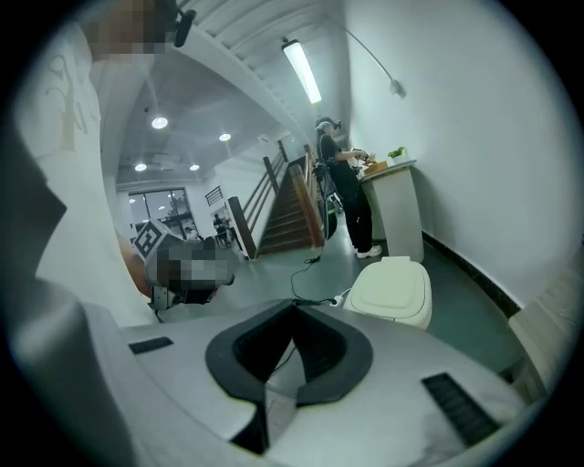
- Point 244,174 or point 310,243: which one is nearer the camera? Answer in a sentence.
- I'd say point 310,243.
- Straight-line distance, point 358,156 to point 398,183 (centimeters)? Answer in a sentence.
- It comes to 62 cm.
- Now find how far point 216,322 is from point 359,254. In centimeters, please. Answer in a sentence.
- I get 159 cm.
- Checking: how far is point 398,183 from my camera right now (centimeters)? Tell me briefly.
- Looks like 81 cm.
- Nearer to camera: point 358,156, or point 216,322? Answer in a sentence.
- That's point 216,322.
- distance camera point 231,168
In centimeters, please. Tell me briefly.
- Maybe 300 cm.
